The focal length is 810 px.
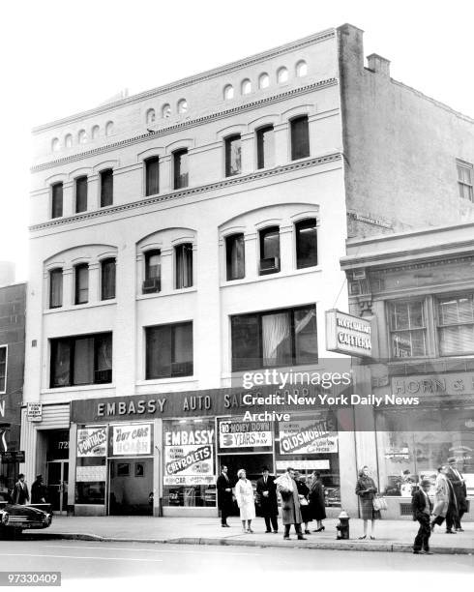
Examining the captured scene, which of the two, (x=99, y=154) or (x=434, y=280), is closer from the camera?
(x=434, y=280)

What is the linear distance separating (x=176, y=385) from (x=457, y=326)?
9.07m

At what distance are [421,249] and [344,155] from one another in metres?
3.96

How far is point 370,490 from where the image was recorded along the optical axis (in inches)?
671

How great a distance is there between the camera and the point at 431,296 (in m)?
21.8

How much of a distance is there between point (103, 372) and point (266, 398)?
6.56 m

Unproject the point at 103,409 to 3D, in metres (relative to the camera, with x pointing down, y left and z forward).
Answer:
(3.74, 4.38, 26.78)

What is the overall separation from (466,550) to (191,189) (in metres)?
15.2

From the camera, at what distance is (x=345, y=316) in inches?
823

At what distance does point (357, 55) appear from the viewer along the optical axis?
81.7 feet

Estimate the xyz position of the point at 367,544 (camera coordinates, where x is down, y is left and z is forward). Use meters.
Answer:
(4.78, -2.50, 15.66)

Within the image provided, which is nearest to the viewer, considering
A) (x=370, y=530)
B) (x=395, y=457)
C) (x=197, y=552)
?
(x=197, y=552)

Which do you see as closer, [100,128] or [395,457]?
[395,457]

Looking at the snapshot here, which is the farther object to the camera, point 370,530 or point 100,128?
point 100,128

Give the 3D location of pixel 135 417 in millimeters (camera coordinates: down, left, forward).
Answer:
(3906, 3253, 26188)

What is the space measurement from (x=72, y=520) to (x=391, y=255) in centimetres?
1217

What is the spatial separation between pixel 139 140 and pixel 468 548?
58.3ft

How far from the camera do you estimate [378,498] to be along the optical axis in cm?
1694

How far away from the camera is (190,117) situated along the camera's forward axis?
2658 centimetres

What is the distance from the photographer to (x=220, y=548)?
53.0 feet

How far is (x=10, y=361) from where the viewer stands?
29453 mm

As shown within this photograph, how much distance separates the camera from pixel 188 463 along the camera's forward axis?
2514 centimetres

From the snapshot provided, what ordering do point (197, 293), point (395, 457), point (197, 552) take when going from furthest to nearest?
point (197, 293), point (395, 457), point (197, 552)
